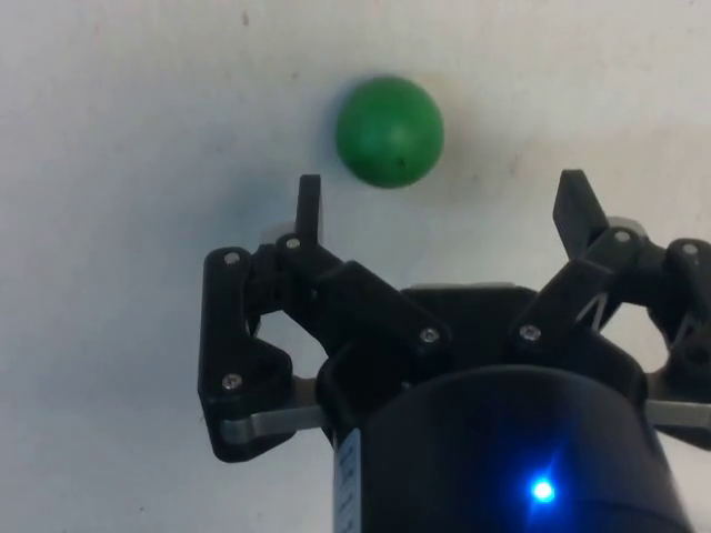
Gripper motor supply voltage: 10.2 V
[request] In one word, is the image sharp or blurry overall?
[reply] Blurry
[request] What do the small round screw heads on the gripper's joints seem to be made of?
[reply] Metal
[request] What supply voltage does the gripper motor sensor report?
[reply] 10.2 V
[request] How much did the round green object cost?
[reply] The photo can't show what it cost.
[request] Report the depth value at the ball at (390,129). Round it.
[reply] ~27cm
